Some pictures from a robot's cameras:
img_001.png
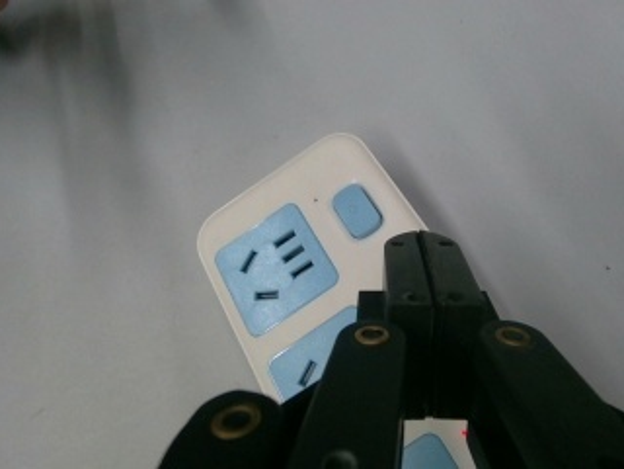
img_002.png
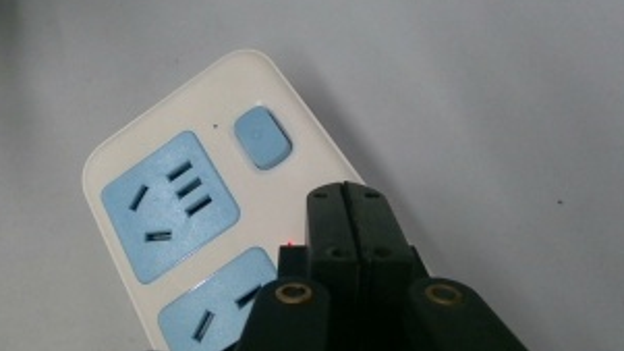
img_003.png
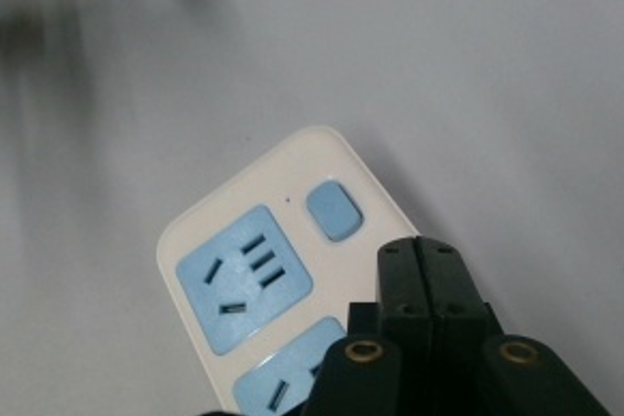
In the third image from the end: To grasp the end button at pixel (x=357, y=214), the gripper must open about 1.2 cm.
